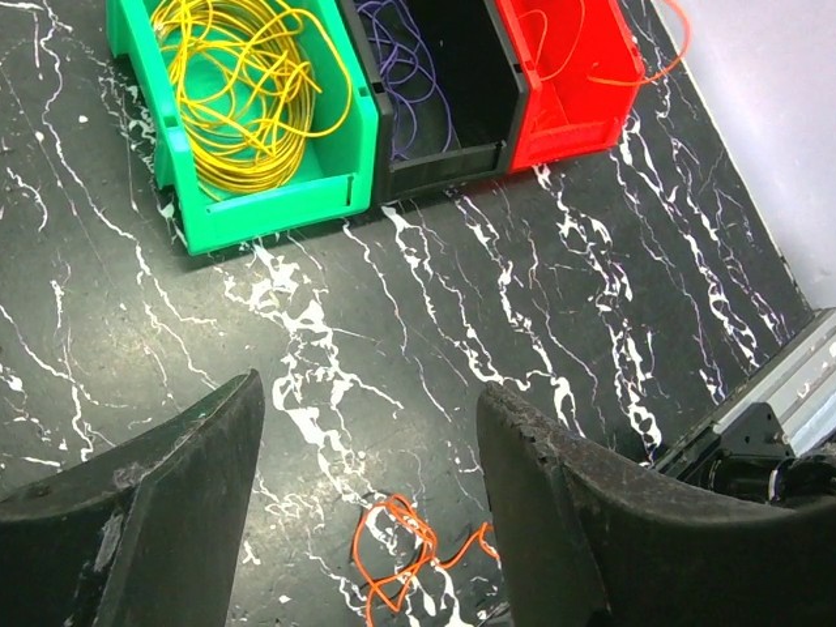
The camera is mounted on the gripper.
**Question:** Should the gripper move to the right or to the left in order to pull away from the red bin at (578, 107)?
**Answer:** left

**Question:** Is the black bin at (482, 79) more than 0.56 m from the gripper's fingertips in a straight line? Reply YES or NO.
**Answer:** NO

